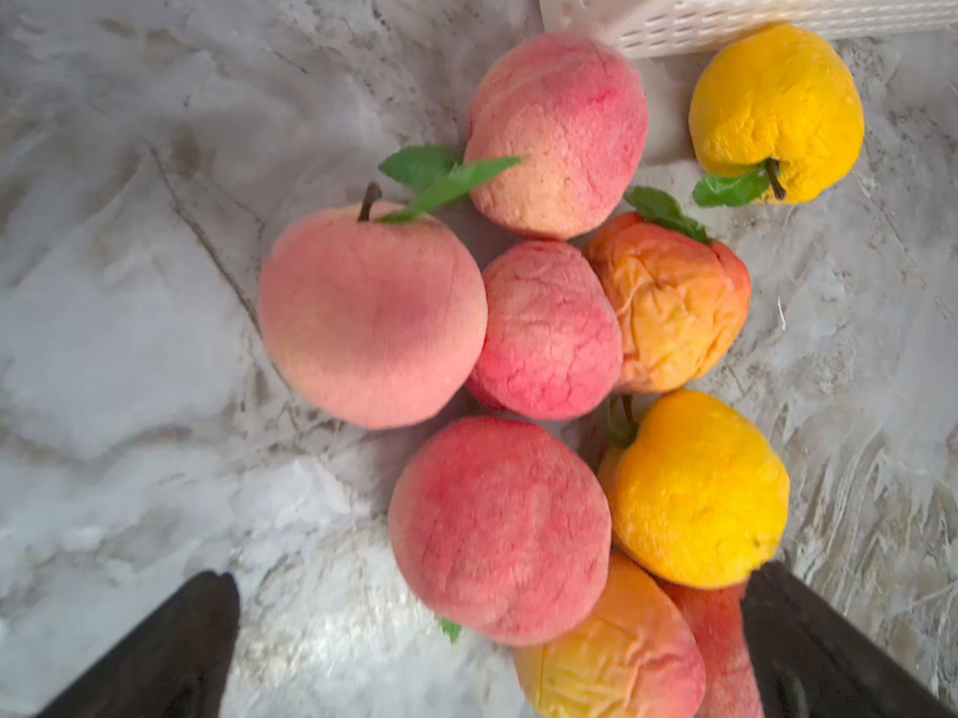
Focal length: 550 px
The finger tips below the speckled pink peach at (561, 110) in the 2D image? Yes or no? Yes.
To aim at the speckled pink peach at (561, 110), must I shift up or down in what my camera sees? up
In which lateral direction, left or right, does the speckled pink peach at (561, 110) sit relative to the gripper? right
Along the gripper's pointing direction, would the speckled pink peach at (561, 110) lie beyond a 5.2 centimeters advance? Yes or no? Yes.
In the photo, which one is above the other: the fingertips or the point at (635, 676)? The fingertips.
